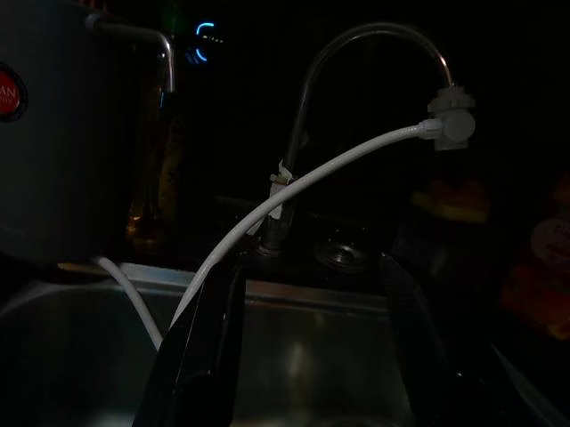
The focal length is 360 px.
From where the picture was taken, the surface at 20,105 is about 29.8 cm away.
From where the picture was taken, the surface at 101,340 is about 37.2 cm away.
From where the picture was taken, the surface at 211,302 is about 8.0 cm away.
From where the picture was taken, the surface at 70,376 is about 35.9 cm away.
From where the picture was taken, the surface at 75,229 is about 35.7 cm away.
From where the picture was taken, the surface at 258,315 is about 40.6 cm away.
